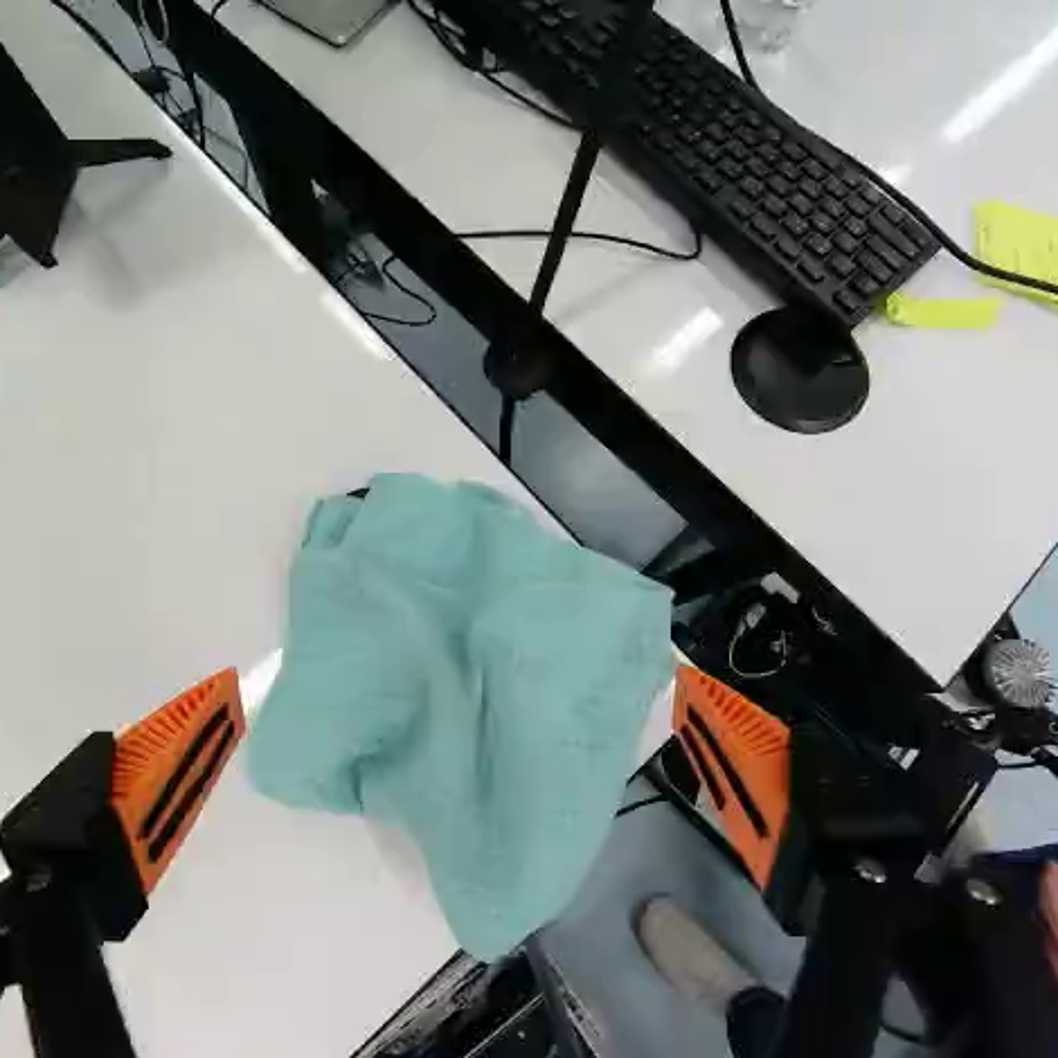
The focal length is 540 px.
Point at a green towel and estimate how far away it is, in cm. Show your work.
Location: (473, 662)
Opposite edges: (289, 612), (618, 799)
Size in pixels = √((618 - 289)² + (799 - 612)²) = 378 px
Physical size ≈ 19.2 cm
Depth = focal length × physical size / size in pixels = 540 × 19.2 / 378 = 27.4 cm
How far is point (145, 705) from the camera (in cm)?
29.8
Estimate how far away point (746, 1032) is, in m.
0.823
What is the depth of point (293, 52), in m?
0.399
